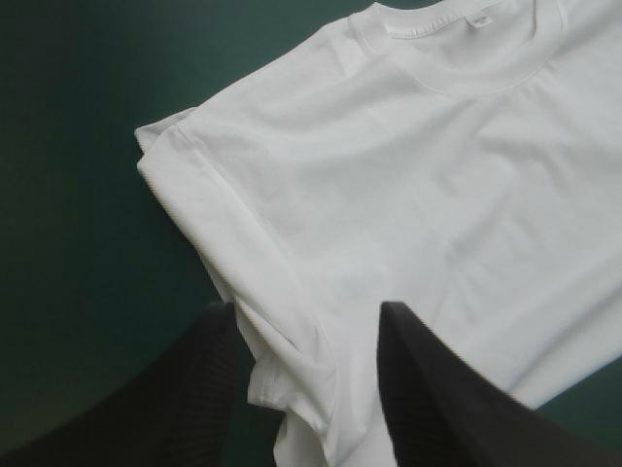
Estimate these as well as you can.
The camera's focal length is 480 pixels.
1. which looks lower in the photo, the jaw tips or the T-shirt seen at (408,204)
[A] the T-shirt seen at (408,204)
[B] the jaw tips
[B]
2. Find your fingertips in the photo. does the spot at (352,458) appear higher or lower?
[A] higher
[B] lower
[B]
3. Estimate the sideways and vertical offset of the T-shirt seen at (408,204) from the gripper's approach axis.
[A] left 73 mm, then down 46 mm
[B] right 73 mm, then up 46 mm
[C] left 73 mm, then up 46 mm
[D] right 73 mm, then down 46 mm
[D]
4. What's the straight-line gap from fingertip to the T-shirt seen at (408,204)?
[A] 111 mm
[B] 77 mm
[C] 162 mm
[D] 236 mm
[D]
